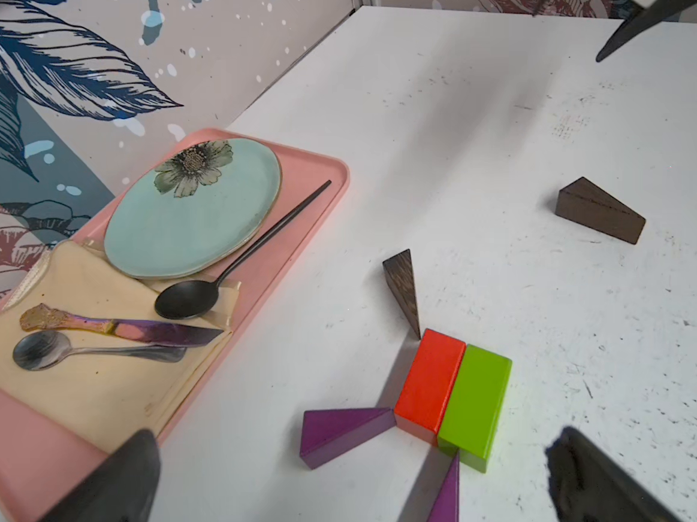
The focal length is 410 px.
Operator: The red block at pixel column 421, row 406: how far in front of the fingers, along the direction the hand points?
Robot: Still 4.5 inches.
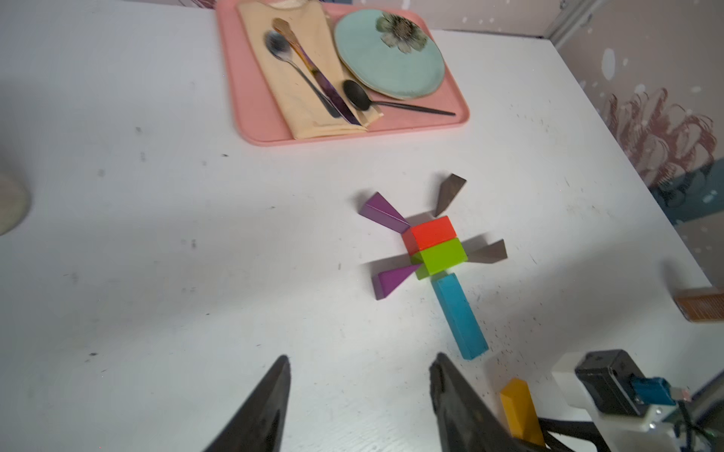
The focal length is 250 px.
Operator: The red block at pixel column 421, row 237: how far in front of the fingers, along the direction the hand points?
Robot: Still 8.2 inches.
